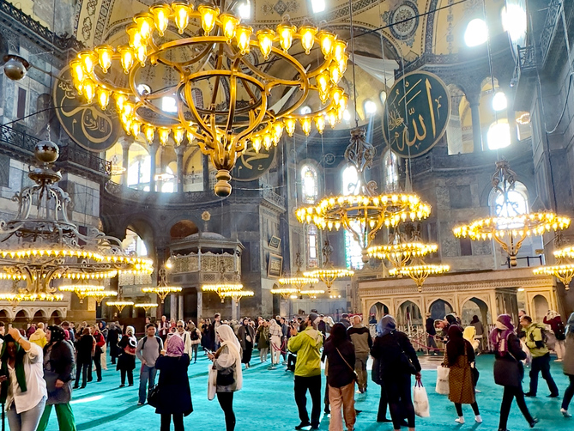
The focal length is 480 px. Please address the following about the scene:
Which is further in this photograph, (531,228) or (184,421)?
(531,228)

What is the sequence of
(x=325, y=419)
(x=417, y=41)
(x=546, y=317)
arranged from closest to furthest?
(x=325, y=419) < (x=546, y=317) < (x=417, y=41)

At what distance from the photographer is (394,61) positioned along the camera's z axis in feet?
58.1

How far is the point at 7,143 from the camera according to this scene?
12299 millimetres

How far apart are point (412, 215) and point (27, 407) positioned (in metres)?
7.12

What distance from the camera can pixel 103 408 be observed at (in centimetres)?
641

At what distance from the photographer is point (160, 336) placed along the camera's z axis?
949 cm

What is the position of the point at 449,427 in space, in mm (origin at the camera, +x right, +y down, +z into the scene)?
(1661, 2167, 4949)

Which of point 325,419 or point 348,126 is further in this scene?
point 348,126

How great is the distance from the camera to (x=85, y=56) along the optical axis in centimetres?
482

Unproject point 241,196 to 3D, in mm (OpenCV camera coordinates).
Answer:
(-1888, -801, 19897)

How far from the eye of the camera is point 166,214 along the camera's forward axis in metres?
20.5

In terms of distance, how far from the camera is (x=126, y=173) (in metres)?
22.1

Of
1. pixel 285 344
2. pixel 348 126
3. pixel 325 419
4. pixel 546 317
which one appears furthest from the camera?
pixel 348 126

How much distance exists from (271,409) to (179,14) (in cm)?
470

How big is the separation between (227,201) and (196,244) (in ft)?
8.57

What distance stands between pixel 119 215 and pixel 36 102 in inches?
257

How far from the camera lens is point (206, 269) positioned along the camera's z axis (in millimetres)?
18120

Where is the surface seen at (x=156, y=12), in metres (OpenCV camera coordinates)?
(-1.15, -1.79, 4.22)

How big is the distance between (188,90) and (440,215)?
46.8ft

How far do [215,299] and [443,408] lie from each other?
14109 mm

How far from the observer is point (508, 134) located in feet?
71.0

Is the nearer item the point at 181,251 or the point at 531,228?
the point at 531,228
